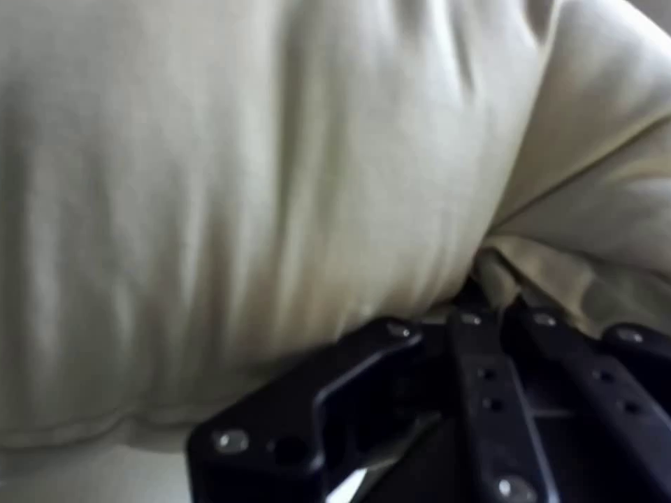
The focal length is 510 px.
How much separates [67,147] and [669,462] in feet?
0.341

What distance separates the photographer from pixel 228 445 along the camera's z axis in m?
0.086

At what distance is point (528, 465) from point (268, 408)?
0.151ft

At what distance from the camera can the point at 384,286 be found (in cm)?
11.9

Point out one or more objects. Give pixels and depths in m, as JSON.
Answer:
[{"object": "cream fabric", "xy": [133, 175], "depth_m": 0.090}]

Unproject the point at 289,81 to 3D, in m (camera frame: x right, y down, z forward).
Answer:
(-0.009, -0.033, 0.100)

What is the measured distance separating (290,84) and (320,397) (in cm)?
6.0

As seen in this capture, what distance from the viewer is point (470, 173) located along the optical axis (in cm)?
11.9

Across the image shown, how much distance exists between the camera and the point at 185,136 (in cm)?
9.2

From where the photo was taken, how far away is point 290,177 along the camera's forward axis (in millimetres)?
103

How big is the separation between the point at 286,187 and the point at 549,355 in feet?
0.218

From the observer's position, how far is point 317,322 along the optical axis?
0.374ft

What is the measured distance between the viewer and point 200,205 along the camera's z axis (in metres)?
0.095

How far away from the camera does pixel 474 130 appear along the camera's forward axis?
0.116 m

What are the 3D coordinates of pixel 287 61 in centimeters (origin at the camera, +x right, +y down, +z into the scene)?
(-0.9, -3.6, 10.0)

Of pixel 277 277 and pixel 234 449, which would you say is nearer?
pixel 234 449

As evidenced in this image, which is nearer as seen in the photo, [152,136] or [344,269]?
[152,136]
